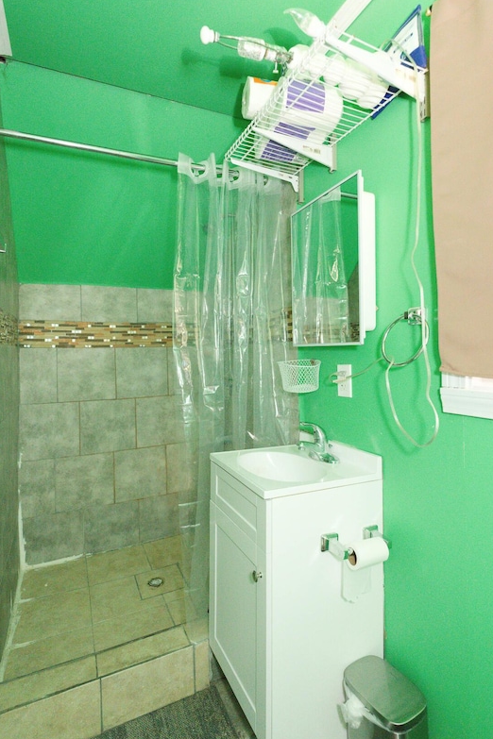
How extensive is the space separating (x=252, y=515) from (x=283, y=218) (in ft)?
4.45

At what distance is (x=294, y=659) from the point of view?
4.28 feet

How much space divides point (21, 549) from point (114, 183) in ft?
7.46

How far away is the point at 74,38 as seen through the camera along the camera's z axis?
4.86 ft

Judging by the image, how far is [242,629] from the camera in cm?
145

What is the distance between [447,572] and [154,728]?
1.31 m

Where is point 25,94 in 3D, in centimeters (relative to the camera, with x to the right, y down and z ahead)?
(-98, -123, 169)

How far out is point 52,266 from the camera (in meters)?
2.43

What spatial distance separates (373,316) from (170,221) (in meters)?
1.46

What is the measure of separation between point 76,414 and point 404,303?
2187mm

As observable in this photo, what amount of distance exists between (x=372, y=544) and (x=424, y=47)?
5.17 ft

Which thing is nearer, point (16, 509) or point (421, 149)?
point (421, 149)

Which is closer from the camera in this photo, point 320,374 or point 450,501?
point 450,501

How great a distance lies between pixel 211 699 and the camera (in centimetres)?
173

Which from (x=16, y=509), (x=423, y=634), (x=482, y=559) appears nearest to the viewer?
(x=482, y=559)

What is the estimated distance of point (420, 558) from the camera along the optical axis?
1.30 metres

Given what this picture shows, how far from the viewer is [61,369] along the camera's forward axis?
260 centimetres

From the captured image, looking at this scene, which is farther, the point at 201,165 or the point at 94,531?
the point at 94,531

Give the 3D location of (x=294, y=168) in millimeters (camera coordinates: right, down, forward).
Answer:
(232, -981, 1854)

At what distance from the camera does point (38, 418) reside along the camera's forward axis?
2.53 meters

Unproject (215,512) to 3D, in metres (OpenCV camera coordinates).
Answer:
(-0.13, 0.60, 1.69)

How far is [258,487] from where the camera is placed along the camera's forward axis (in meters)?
1.30

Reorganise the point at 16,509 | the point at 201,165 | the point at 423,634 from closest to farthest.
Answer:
the point at 423,634 → the point at 201,165 → the point at 16,509
